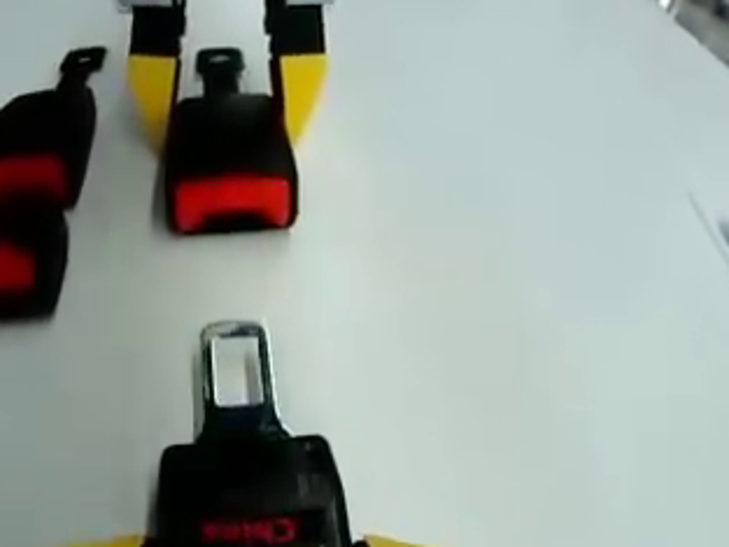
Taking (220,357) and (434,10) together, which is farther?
(434,10)

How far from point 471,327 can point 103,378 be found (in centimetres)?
13.8

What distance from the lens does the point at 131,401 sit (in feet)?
0.467

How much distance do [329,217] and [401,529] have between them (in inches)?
5.02

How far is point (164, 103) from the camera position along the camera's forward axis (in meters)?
0.194

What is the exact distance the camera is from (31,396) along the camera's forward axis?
13.3cm

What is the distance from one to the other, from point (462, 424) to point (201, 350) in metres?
0.094

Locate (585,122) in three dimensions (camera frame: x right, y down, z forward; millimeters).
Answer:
(170, -110, 331)

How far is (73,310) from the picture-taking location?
0.156m

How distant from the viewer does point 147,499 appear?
0.125m

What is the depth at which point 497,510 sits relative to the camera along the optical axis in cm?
14.9

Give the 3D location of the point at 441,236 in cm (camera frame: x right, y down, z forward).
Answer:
(3.5, -1.6, 21.9)

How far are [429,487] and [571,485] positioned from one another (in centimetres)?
5.9

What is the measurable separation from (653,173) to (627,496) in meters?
0.244

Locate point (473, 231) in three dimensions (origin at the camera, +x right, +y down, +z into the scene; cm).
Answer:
(5.1, -1.9, 22.6)

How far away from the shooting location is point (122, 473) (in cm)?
12.7

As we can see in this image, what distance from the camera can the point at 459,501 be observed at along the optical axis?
0.149 meters

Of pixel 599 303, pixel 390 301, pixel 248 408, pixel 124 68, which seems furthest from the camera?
pixel 124 68

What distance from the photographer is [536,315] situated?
204 mm

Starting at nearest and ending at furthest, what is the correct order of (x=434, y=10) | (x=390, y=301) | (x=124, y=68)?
(x=390, y=301) → (x=124, y=68) → (x=434, y=10)

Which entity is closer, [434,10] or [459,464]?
[459,464]

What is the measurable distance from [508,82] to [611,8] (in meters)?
0.520
